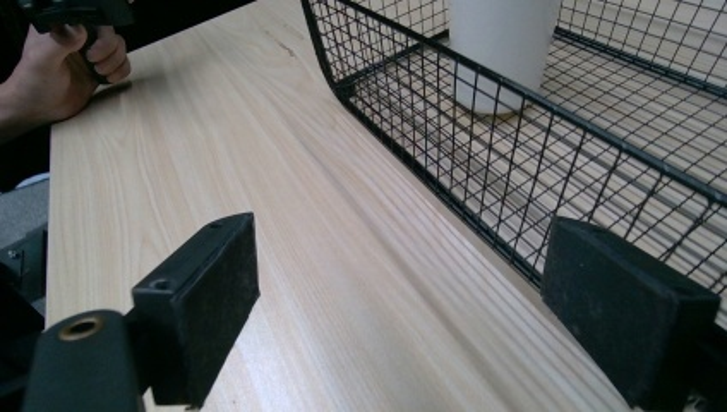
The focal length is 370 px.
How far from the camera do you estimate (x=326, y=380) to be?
0.613 feet

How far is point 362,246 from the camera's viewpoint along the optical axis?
23.4cm

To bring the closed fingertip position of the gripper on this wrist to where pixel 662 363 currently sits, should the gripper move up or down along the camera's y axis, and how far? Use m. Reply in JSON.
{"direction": "down", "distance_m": 0.019}

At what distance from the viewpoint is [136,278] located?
24.8 cm

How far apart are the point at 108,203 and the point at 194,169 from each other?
7.3cm

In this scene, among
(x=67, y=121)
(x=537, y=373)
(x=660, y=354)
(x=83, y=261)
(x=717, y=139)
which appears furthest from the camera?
(x=67, y=121)

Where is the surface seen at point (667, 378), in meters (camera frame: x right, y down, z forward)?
(0.050, 0.029, 0.061)

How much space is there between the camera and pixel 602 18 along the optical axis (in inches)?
12.81

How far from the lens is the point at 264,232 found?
0.839ft

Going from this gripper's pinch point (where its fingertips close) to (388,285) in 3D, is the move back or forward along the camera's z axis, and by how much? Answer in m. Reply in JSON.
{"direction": "forward", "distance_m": 0.102}

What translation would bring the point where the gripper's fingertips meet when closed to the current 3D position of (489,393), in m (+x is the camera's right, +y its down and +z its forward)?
(0.049, 0.080, 0.058)

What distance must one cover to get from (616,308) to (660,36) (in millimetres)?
350

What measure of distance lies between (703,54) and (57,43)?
21.20 inches

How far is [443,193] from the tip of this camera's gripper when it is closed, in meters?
0.138

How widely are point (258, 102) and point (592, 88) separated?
0.951 feet

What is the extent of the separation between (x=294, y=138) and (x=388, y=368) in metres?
0.203

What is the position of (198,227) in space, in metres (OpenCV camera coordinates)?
(-0.119, 0.016, 0.269)

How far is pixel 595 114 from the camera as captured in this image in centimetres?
26.6

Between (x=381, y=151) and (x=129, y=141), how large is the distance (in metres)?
0.251

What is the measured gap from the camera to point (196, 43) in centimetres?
47.8

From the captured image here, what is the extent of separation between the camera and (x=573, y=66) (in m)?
0.306

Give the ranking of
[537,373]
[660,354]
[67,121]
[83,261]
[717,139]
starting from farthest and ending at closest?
[67,121], [83,261], [717,139], [537,373], [660,354]

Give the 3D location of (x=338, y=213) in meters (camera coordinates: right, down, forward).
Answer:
(-0.016, 0.006, 0.254)

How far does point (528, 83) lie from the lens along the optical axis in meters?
0.254

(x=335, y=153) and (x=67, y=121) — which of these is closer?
(x=335, y=153)

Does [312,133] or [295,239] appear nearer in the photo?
[295,239]

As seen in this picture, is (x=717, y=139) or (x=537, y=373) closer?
(x=537, y=373)
